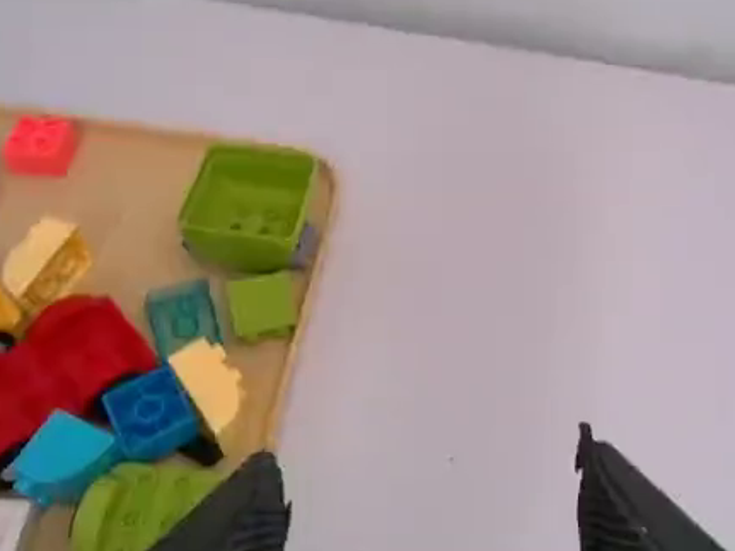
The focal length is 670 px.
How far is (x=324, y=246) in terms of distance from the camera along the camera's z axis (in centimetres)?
39.4

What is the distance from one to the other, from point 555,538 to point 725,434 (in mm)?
111

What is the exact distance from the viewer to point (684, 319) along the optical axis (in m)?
0.38

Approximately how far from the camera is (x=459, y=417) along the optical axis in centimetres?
34.4

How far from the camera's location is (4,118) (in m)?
0.46

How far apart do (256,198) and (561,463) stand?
22.0 centimetres

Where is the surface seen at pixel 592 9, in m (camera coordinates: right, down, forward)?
(0.181, -0.214, 0.510)

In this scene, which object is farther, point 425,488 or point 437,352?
point 437,352

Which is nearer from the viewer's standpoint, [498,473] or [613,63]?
[498,473]

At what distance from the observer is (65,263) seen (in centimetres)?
37.4

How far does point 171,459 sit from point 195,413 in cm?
2.9

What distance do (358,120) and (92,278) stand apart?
8.03 inches

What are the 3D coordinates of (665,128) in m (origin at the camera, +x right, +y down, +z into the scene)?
(0.223, -0.109, 0.474)

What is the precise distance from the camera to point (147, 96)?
482mm

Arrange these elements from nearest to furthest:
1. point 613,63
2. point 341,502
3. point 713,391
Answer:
point 341,502 → point 713,391 → point 613,63

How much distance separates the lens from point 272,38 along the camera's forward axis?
1.729ft

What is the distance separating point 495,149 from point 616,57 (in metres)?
0.17

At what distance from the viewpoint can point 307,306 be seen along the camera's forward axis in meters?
0.37

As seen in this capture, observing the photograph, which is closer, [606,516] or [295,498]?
[606,516]

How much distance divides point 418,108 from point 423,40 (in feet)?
0.28

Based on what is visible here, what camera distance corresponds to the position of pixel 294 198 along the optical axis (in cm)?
38.8

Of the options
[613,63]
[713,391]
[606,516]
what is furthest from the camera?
[613,63]

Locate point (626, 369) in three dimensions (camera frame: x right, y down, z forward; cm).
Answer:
(14.3, 5.2, 36.0)
